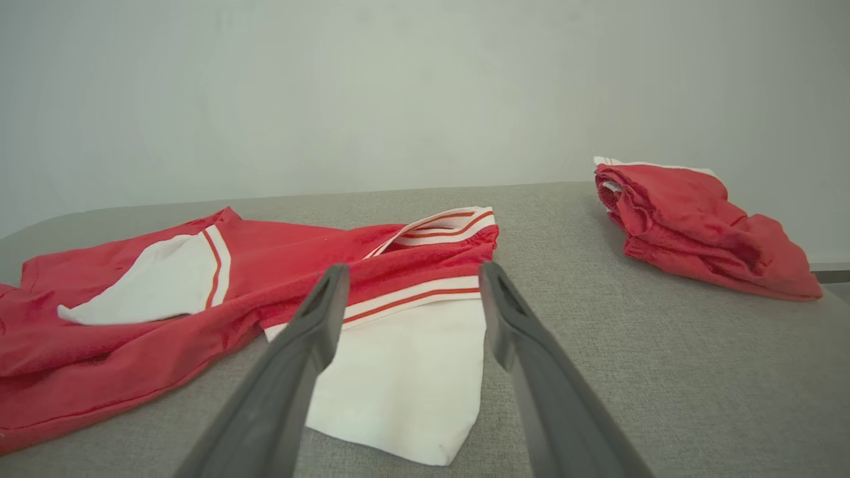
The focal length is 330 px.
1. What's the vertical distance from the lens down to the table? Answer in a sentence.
The camera is at 18.8 centimeters.
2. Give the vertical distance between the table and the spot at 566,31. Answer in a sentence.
It's 14.7 centimeters up.
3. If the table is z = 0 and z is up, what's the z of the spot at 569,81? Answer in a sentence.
It's 7.5 centimeters up.
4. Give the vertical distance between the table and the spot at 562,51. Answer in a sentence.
Its height is 11.9 centimeters.
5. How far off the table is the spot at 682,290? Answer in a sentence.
It's 0.0 centimeters up.
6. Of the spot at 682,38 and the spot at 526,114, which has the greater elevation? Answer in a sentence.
The spot at 682,38 is higher.
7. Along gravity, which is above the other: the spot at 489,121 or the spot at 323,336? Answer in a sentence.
The spot at 323,336 is higher.
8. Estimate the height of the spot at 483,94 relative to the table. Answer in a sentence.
Its height is 6.0 centimeters.
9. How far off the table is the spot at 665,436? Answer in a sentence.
It's 0.0 centimeters up.
